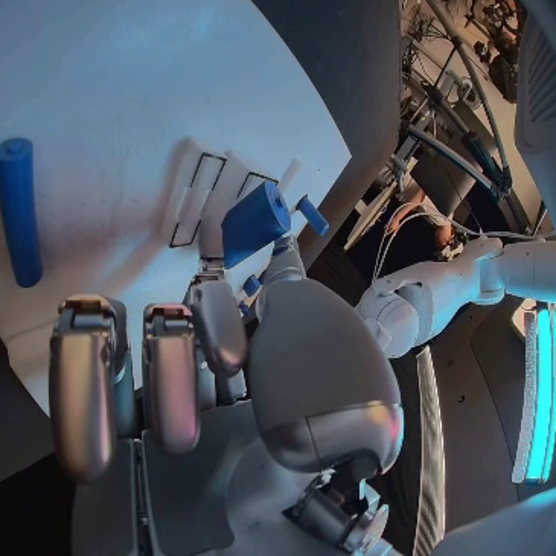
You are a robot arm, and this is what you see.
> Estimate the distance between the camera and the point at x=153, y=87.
2.4 inches.
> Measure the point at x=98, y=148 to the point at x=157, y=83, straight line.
1.3 inches.
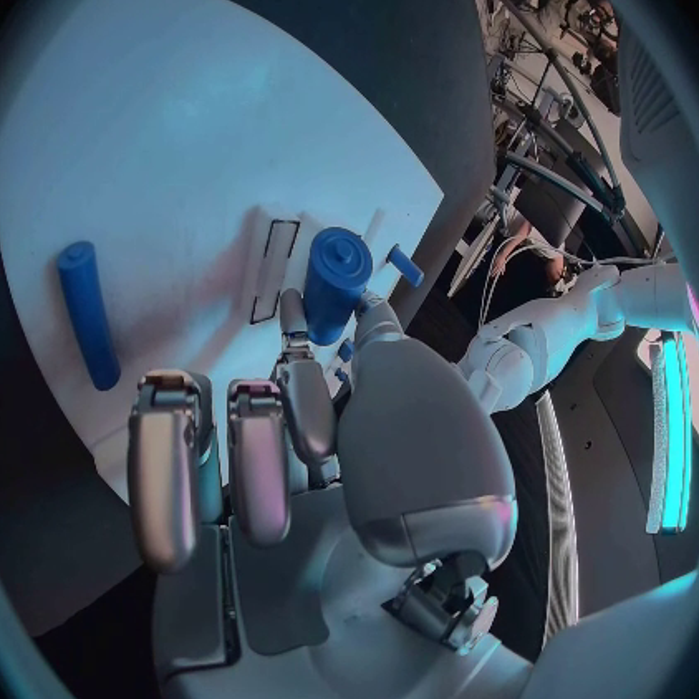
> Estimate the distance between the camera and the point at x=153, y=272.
2.8 inches.
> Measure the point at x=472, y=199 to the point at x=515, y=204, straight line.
36.9 inches.
